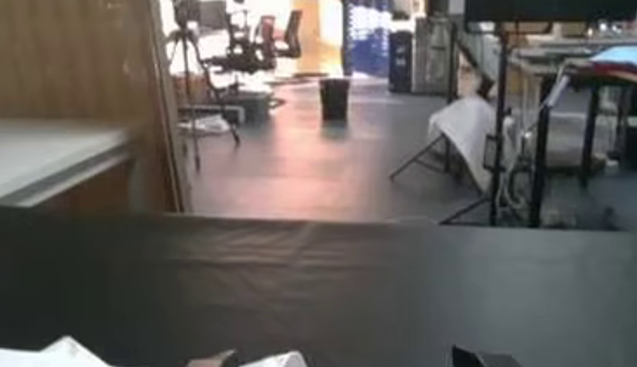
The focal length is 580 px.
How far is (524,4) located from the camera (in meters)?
2.061

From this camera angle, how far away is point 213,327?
430 millimetres

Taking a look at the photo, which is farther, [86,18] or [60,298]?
[86,18]

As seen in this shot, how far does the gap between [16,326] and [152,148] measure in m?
0.855

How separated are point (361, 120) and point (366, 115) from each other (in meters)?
0.274

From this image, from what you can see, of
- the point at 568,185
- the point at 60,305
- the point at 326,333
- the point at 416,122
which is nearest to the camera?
the point at 326,333

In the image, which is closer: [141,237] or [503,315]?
[503,315]

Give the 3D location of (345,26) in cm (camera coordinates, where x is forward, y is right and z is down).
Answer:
(632.2, 29.2, -167.5)

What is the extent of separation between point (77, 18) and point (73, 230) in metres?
0.957

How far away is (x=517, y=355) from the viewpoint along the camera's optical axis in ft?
1.246

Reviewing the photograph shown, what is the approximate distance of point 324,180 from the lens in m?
3.581

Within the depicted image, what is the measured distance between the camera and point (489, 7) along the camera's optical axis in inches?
84.57

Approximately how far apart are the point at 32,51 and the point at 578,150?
3.248 meters

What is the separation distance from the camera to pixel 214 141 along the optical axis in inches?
184.55

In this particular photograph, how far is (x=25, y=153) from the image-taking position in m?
1.026

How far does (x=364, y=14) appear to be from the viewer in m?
6.448

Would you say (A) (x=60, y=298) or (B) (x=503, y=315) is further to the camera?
(A) (x=60, y=298)

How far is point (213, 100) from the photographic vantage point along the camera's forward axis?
5489 mm

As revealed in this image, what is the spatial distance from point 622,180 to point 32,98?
308.7 cm

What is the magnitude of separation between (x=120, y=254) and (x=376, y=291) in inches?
10.41

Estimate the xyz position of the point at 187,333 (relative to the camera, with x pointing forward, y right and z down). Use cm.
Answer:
(42.4, -9.9, 11.3)

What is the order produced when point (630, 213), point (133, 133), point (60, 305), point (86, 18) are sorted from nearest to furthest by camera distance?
1. point (60, 305)
2. point (133, 133)
3. point (86, 18)
4. point (630, 213)

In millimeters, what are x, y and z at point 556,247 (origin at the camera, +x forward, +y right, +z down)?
(537, 225, 61)
